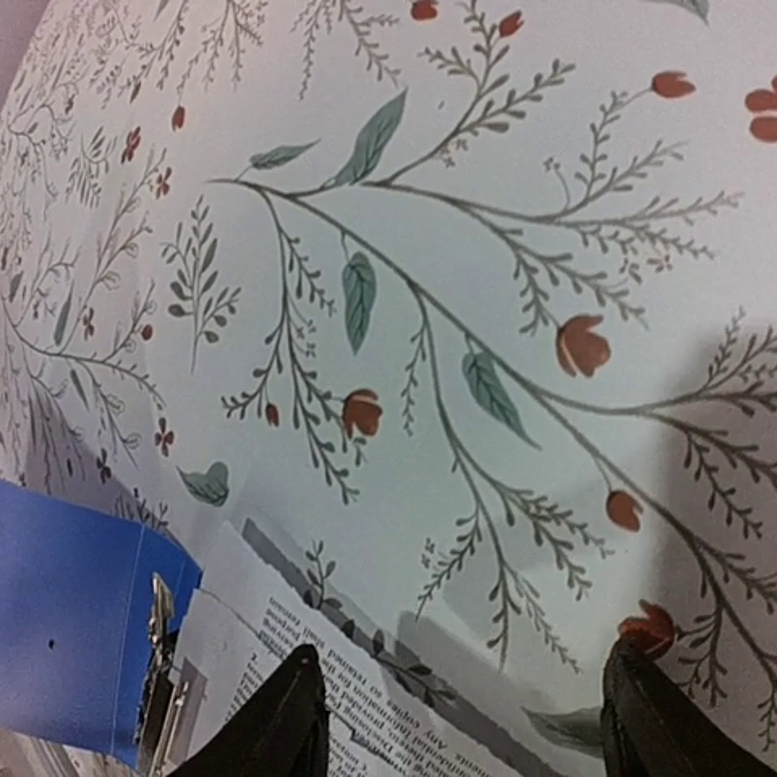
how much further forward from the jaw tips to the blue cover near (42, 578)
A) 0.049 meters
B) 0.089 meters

A) 0.049 meters

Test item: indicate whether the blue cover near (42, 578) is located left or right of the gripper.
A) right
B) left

B) left

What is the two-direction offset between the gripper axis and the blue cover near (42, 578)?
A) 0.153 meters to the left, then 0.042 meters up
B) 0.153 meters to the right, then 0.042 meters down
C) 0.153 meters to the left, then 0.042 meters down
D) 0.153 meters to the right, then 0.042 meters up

C) 0.153 meters to the left, then 0.042 meters down

